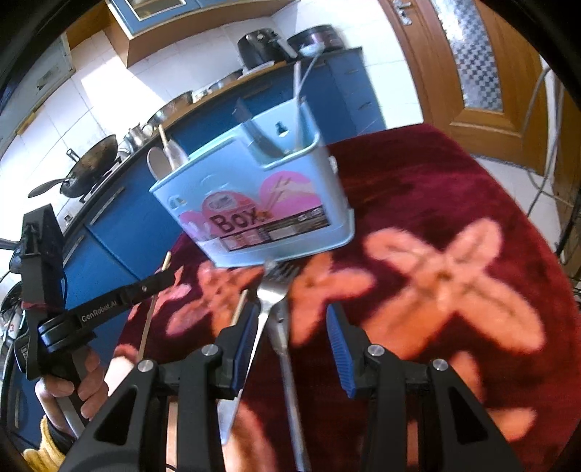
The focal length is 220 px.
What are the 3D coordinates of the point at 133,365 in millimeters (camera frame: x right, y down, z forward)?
(-217, 155, 219)

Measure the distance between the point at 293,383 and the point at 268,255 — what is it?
0.469 feet

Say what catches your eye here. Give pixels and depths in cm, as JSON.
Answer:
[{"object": "box", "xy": [261, 203], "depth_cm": 19.7}, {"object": "fork", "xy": [276, 294], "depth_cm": 19.5}]

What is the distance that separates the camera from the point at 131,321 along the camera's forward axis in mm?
288

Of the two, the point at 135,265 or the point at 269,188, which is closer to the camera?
the point at 269,188

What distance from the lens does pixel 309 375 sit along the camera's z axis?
0.453 ft

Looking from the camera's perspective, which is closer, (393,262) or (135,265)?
(393,262)

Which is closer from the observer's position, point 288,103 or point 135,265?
point 288,103

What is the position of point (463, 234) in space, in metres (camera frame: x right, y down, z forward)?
(0.157, -0.017, 0.159)

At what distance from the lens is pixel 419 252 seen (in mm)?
171

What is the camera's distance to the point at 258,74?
63.2cm

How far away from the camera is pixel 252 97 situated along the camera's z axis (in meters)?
0.675

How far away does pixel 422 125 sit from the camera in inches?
13.07

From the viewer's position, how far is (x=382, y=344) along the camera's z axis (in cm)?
13.0

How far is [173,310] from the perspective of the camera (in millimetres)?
263

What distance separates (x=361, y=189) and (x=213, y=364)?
0.867ft

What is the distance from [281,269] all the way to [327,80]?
3.594 ft
